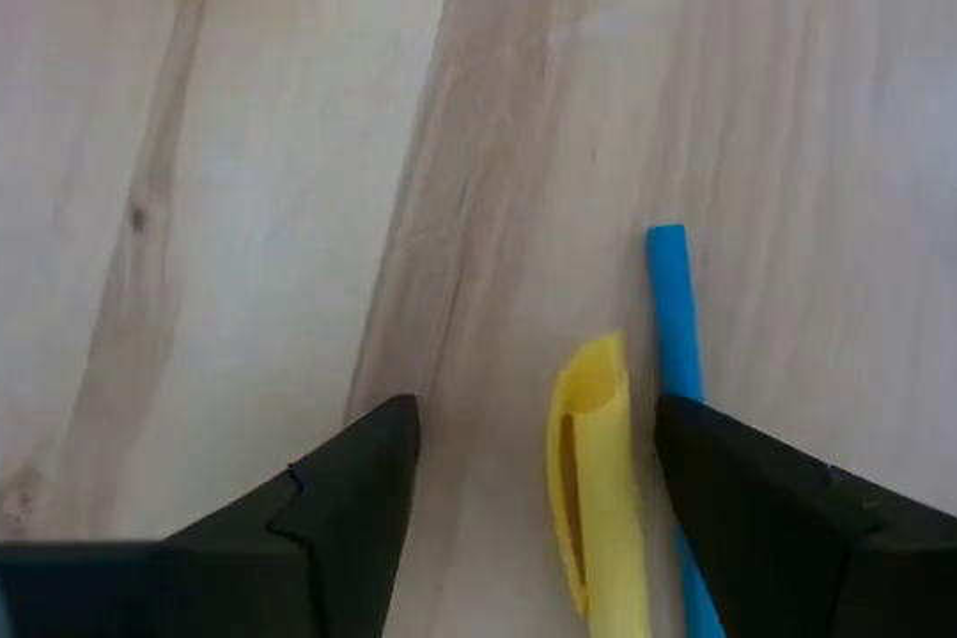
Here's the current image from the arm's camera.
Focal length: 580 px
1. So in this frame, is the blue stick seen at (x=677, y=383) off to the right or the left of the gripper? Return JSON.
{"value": "right"}
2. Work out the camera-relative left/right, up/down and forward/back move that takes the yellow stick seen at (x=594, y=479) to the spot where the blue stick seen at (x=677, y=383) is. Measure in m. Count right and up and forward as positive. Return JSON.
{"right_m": 0.02, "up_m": 0.02, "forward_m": 0.01}
